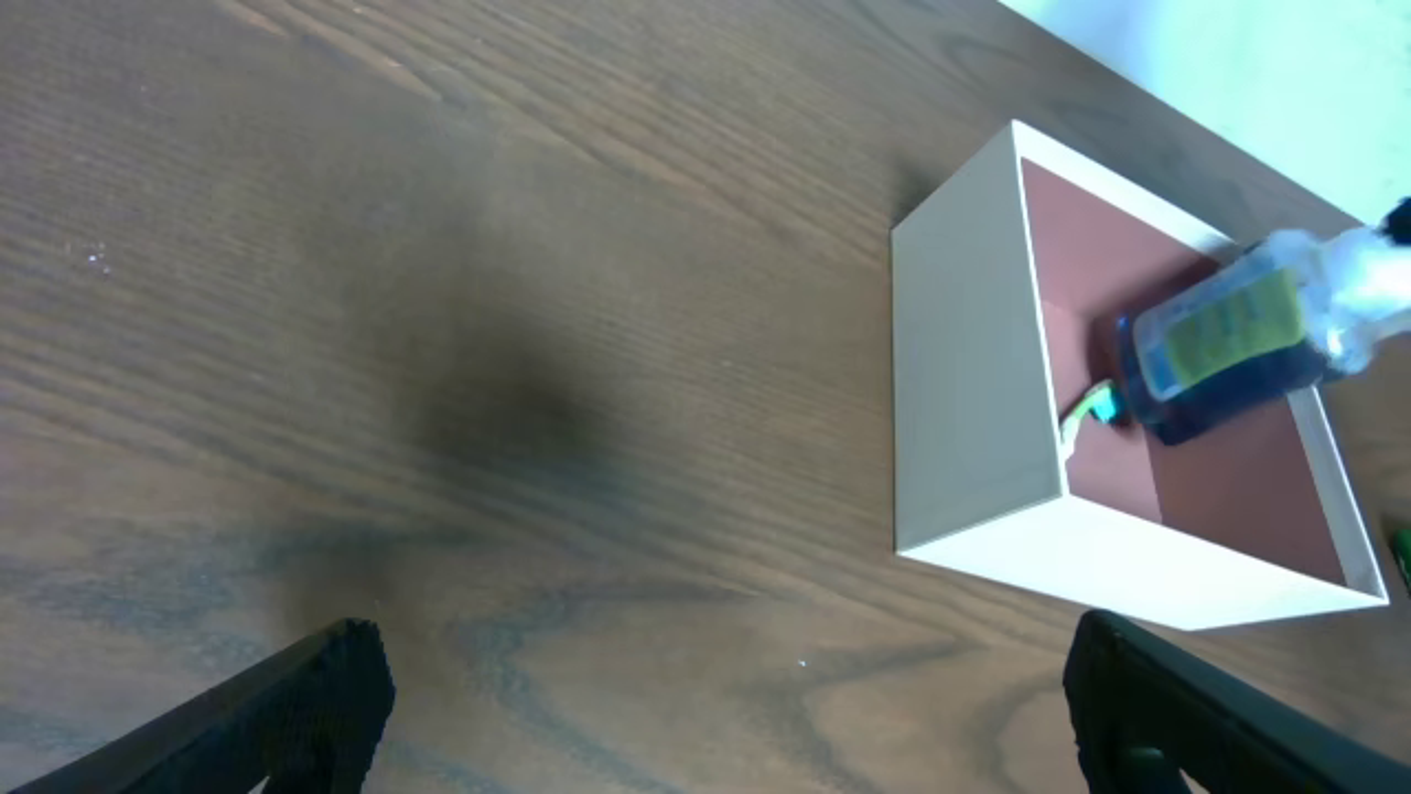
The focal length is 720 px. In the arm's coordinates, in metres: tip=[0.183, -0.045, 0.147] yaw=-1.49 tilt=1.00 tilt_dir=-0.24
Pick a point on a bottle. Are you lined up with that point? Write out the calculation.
Bottle: pixel (1282, 323)
Spot straight below the gripper: (482, 710)
Error right in the image ≈ 0.328 m
Error up in the image ≈ 0.175 m
Image right, in the arm's axes = (cos(yaw), sin(yaw)) = (cos(-1.49), sin(-1.49)) = (0.081, -0.997)
Image up, in the arm's axes = (-sin(yaw), cos(yaw)) = (0.997, 0.081)
Move = error right · image right + error up · image up = 0.328 · (0.081, -0.997) + 0.175 · (0.997, 0.081) = (0.201, -0.313) m
New position = tip + move = (0.183, -0.045) + (0.201, -0.313) = (0.384, -0.358) m
Length of the move = √(0.201² + (-0.313)²) = 0.372 m
Lined up (within 0.02 m)? 0.372 ≥ 0.02, so no
